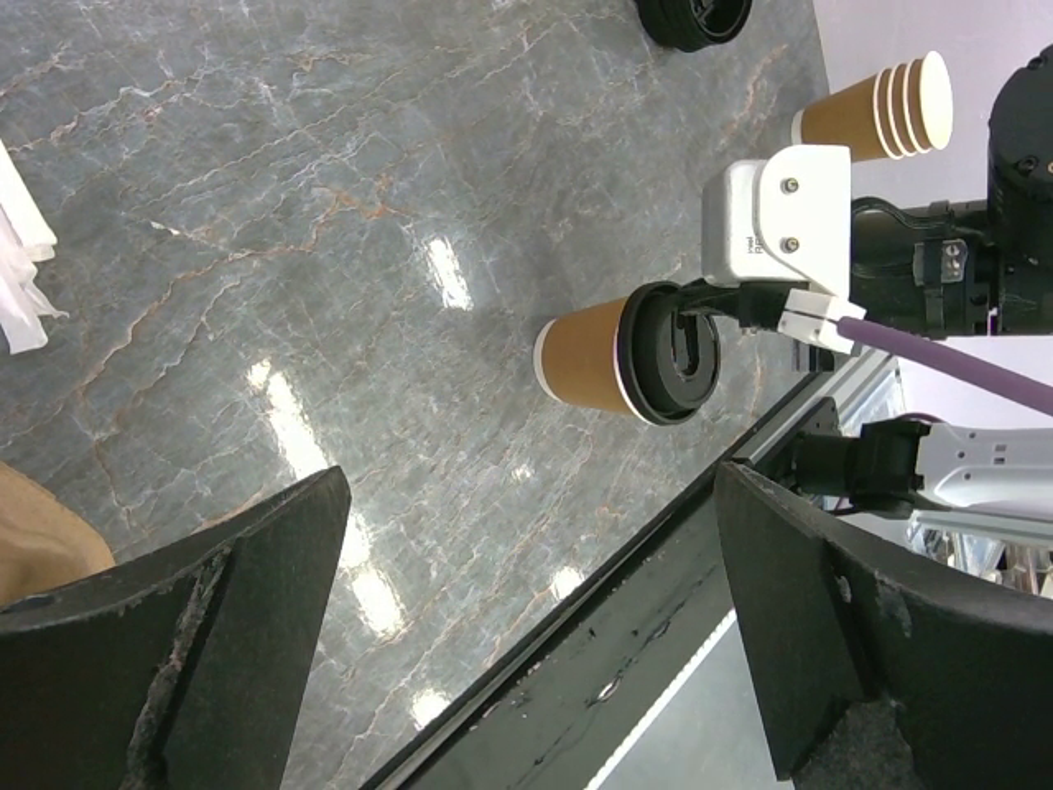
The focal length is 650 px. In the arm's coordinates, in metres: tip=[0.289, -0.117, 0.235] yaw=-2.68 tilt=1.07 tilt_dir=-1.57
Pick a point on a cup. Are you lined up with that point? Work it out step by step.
Cup: at (637, 357)
Spot straight below the gripper: (250, 444)
Gap right in the picture ≈ 0.185 m
Gap up in the picture ≈ 0.046 m
Picture right, in the arm's axes = (cos(yaw), sin(yaw)) = (cos(-2.68), sin(-2.68)) = (-0.895, -0.445)
Picture up, in the arm's axes = (-sin(yaw), cos(yaw)) = (0.445, -0.895)
Move = gap right × picture right + gap up × picture up = 0.185 × (-0.895, -0.445) + 0.046 × (0.445, -0.895) = (-0.145, -0.123) m
Goal = tip + move = (0.289, -0.117) + (-0.145, -0.123) = (0.144, -0.240) m
Distance to move = √((-0.145)² + (-0.123)²) = 0.190 m
Lined up (within 0.02 m)? 0.190 ≥ 0.02, so no
